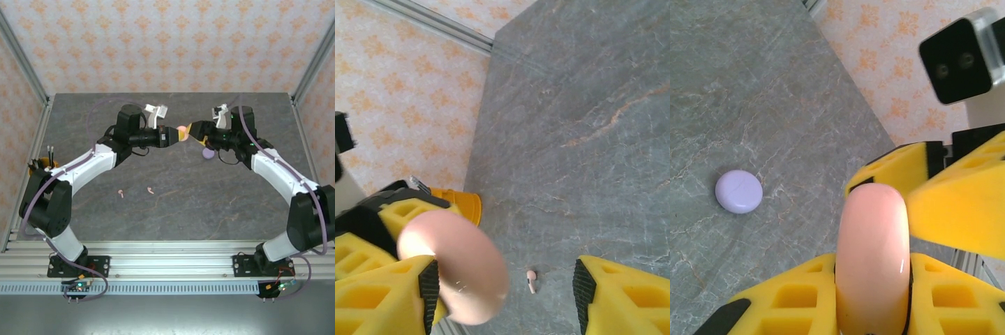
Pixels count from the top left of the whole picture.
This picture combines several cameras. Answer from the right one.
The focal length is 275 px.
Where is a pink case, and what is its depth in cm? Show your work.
Position in the image: (872, 251)
Edges: (836, 258), (909, 258)
Apparent size = 909 - 836 = 73 px
True size: about 1.9 cm
Distance from the camera = focal length * true size / apparent size = 275 * 1.9 / 73 = 7.2 cm
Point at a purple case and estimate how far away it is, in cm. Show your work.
Position in the image: (738, 191)
Edges: (739, 169), (739, 213)
Apparent size = 213 - 169 = 44 px
True size: about 4.8 cm
Distance from the camera = focal length * true size / apparent size = 275 * 4.8 / 44 = 30.0 cm
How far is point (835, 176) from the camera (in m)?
0.447
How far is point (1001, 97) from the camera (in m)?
0.161
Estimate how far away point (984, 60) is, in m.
0.141
